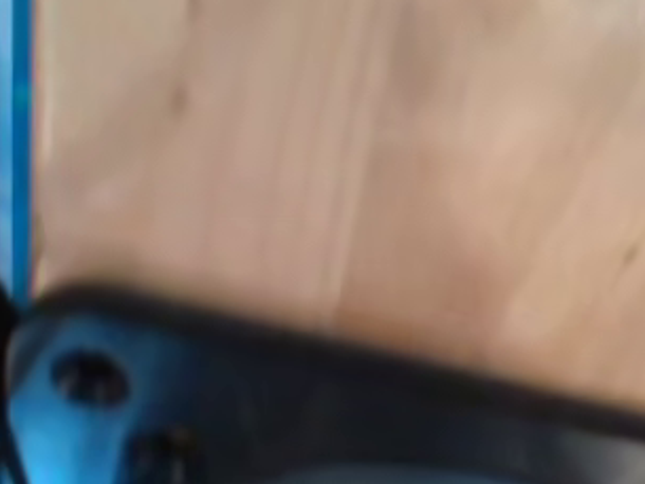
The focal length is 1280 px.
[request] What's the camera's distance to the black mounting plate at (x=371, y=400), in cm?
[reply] Depth: 17.7 cm.
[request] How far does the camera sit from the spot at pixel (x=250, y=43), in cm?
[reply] Its depth is about 15.1 cm.
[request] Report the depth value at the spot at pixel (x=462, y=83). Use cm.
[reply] Maybe 15.0 cm.
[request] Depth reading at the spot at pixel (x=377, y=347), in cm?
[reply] It's about 17.8 cm away.
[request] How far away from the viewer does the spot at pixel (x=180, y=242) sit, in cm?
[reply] The spot at pixel (x=180, y=242) sits about 17.2 cm away.
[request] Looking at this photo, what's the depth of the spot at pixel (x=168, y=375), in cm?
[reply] About 18.1 cm.
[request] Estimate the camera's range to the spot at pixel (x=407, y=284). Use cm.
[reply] Looks like 17.0 cm.
